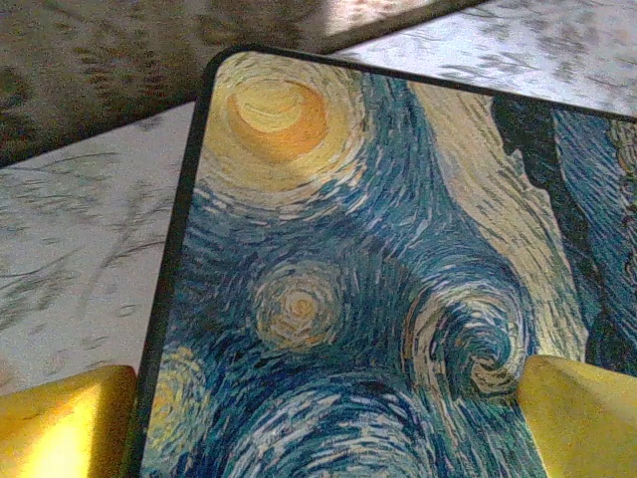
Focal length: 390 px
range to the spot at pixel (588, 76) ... 9.6 inches
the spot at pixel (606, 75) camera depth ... 9.7 inches
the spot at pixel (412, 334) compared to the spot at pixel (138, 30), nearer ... the spot at pixel (412, 334)
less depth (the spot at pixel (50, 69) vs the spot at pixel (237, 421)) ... the spot at pixel (237, 421)
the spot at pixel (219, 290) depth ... 3.3 inches
